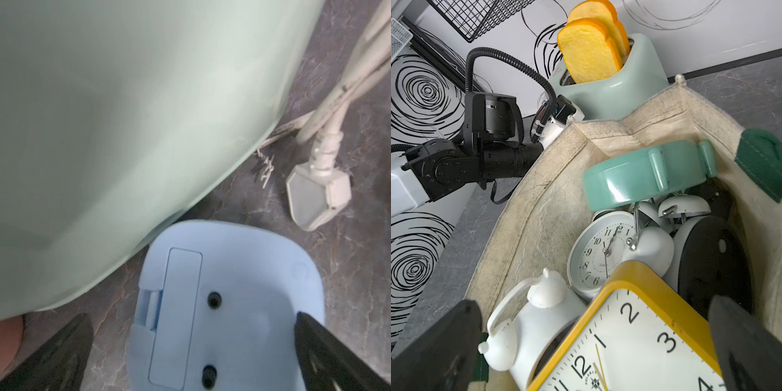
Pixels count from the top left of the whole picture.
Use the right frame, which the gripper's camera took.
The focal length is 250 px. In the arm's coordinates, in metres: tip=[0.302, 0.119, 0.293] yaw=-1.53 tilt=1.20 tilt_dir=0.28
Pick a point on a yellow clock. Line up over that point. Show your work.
Yellow clock: pixel (643, 334)
Spot straight below the gripper: (666, 337)
Offset right in the picture ≈ -0.013 m
Offset up in the picture ≈ 0.002 m
Picture right, in the arm's axes = (cos(yaw), sin(yaw)) = (cos(-1.53), sin(-1.53)) = (0.041, -0.999)
Picture up, in the arm's axes = (-sin(yaw), cos(yaw)) = (0.999, 0.041)
Move = offset right × picture right + offset up × picture up = -0.013 × (0.041, -0.999) + 0.002 × (0.999, 0.041) = (0.001, 0.013) m
New position = tip + move = (0.302, 0.119) + (0.001, 0.013) = (0.303, 0.132) m
Distance to move = √(0.001² + 0.013²) = 0.013 m
Already lined up (within 0.02 m)? 0.013 < 0.02, so yes
